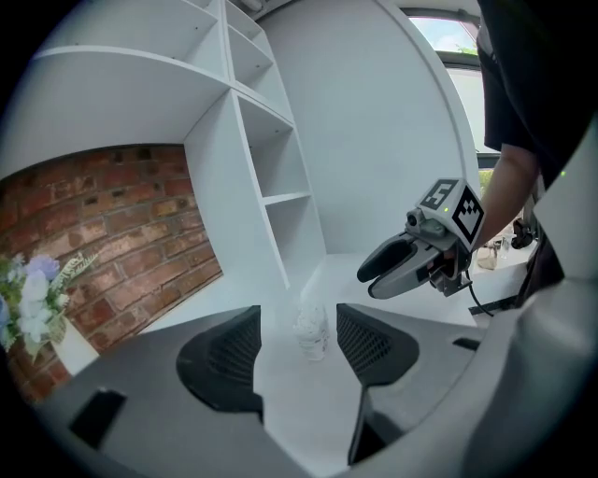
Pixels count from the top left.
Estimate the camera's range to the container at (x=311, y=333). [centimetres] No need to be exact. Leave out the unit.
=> 16
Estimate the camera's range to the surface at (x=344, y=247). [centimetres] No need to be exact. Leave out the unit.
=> 83
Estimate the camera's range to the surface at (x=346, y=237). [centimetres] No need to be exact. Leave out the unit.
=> 80
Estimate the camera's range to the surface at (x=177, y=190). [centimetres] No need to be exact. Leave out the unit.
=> 35
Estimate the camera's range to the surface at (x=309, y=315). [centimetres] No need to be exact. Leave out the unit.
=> 19
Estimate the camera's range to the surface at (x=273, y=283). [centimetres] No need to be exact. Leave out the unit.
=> 31
